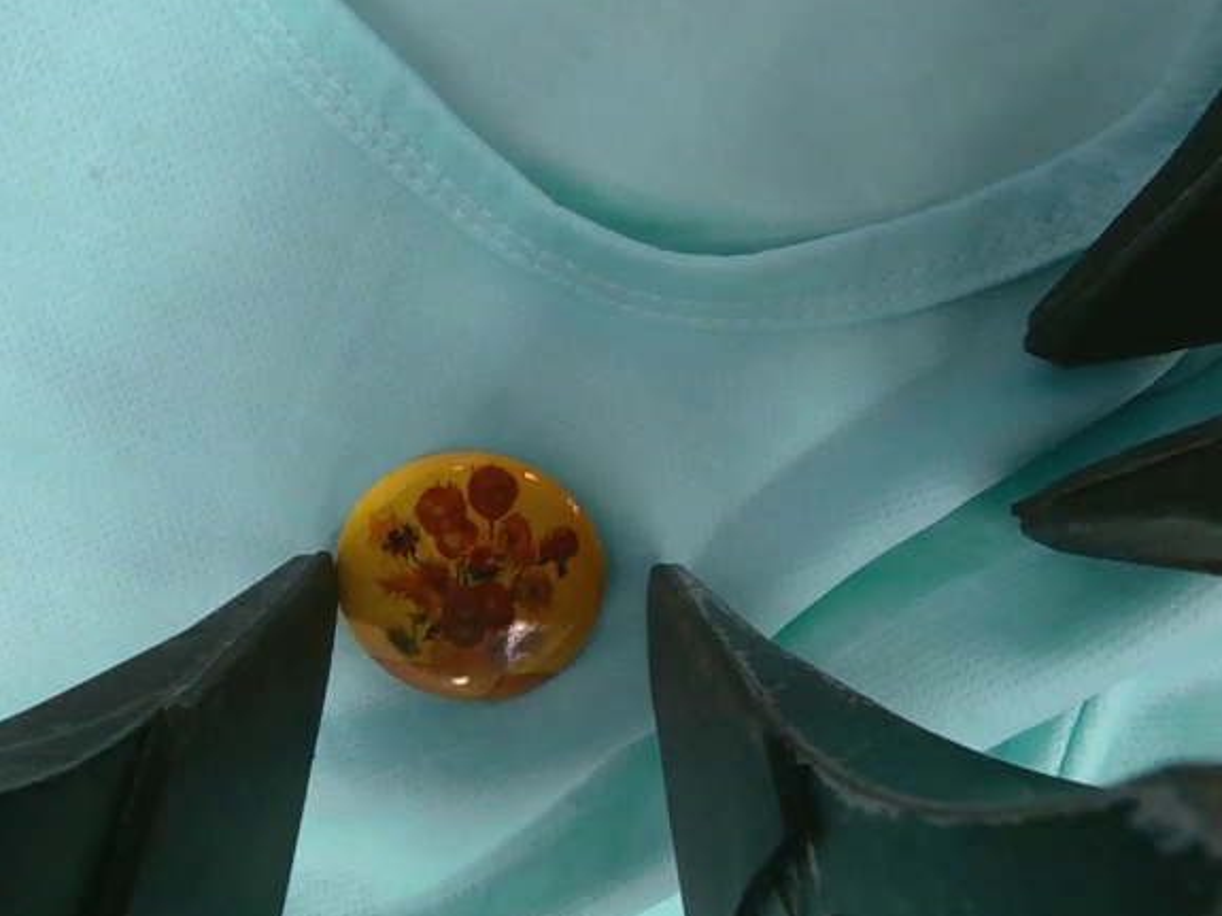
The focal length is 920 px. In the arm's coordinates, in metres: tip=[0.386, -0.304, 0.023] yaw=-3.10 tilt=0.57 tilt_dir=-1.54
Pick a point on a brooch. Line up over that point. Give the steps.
Brooch: pixel (468, 574)
Going straight down, the gripper lands at: (491, 575)
Error right in the image ≈ -0.003 m
Error up in the image ≈ 0.002 m
Image right, in the arm's axes = (cos(yaw), sin(yaw)) = (cos(-3.10), sin(-3.10)) = (-0.999, -0.042)
Image up, in the arm's axes = (-sin(yaw), cos(yaw)) = (0.042, -0.999)
Move = error right * image right + error up * image up = -0.003 * (-0.999, -0.042) + 0.002 * (0.042, -0.999) = (0.003, -0.002) m
Goal = tip + move = (0.386, -0.304) + (0.003, -0.002) = (0.389, -0.306) m
Distance to move = sqrt(0.003^2 + (-0.002)^2) = 0.004 m
Already lined up (within 0.02 m)? 0.004 < 0.02, so yes
